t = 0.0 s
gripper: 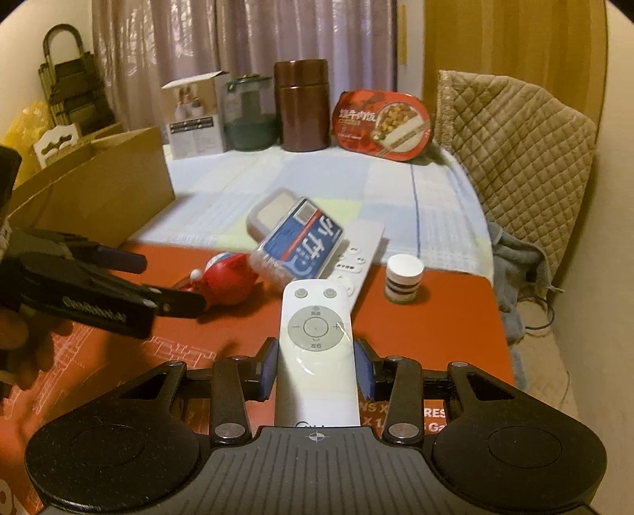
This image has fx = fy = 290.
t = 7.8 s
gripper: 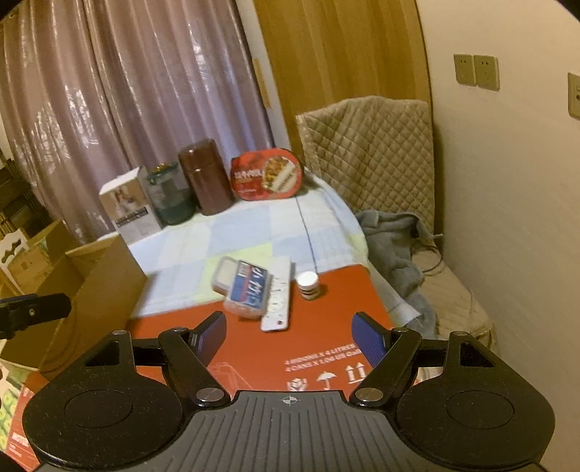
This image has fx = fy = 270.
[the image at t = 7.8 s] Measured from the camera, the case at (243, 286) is 0.401 m away.
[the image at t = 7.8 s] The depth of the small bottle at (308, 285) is 0.396 m.
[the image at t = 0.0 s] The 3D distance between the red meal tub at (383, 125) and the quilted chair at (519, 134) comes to 0.309 m.
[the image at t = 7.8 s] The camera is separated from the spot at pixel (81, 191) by 1.443 m.
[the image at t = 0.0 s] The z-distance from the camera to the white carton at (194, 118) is 0.542 m.
